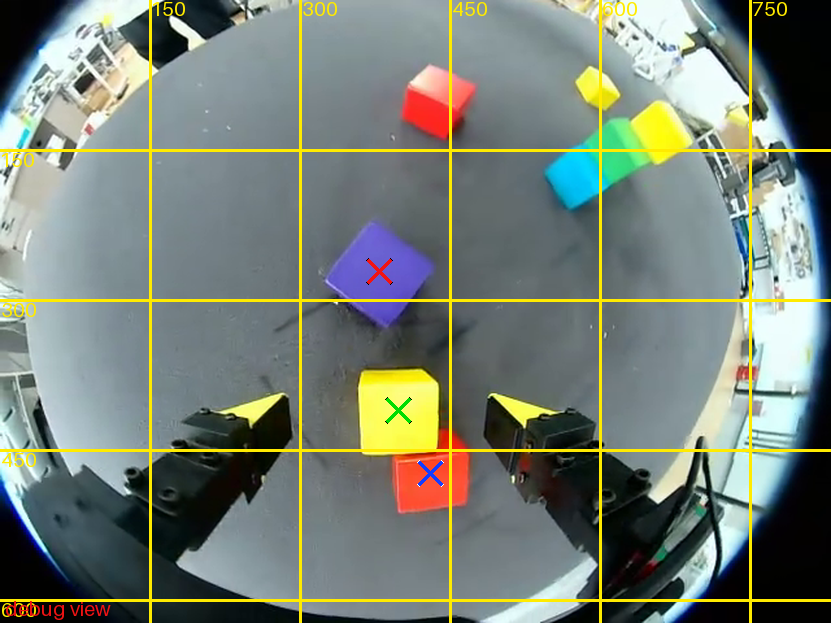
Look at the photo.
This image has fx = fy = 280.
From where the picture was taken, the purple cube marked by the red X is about 4 inches away.
